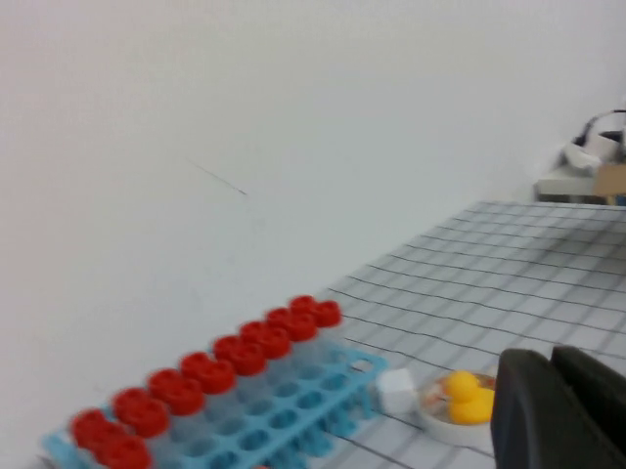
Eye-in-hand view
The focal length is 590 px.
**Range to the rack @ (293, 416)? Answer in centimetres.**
approx. 52.2 cm

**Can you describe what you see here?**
A blue rack of red-capped tubes sits on a light surface with dark grid lines, beside a small round bowl of yellow objects, with a white wall behind and part of a black gripper at the lower right.

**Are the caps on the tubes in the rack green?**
No, they're red.

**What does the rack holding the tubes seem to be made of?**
Plastic, by the look of it.

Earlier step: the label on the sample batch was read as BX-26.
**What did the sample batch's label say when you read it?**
BX-26

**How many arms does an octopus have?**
Eight

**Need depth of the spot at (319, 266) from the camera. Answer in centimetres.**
approx. 91.8 cm

